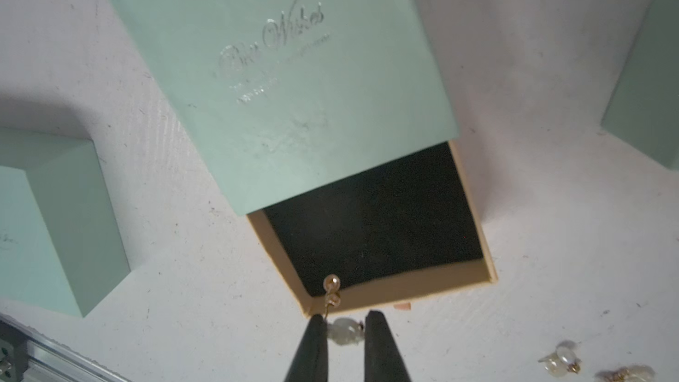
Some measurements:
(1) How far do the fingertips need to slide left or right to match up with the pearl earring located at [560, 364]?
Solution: I'd say 4.9 inches right.
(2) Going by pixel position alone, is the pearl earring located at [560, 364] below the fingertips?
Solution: Yes.
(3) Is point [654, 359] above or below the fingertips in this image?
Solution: Point [654, 359] appears below the fingertips in the image.
